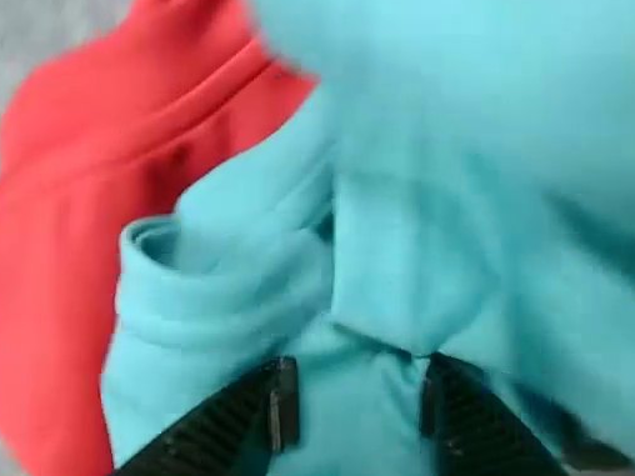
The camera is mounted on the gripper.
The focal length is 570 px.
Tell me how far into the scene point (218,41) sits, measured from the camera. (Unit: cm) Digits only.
13.9
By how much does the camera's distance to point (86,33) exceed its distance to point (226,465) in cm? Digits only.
7.2
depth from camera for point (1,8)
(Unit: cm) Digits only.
16.3
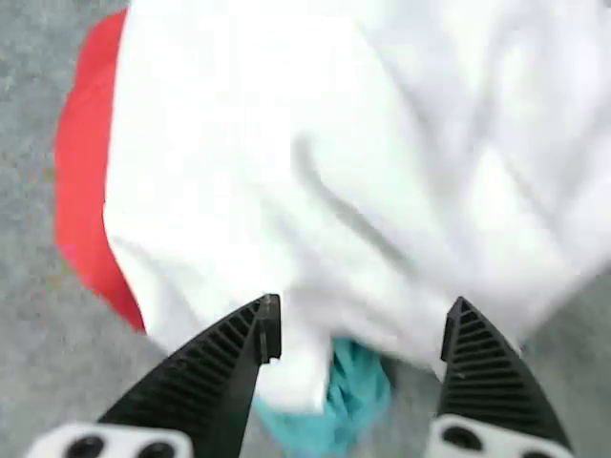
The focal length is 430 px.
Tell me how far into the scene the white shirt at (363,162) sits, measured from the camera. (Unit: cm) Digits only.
18.1
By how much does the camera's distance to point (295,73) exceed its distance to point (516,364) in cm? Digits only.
9.0
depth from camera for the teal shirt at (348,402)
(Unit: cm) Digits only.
17.0
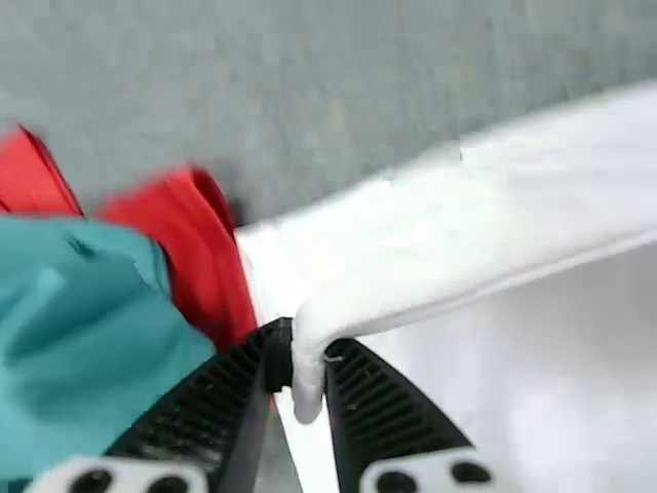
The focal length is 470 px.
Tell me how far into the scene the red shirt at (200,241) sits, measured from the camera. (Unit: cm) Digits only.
21.3
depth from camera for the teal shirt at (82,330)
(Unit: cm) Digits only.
13.6
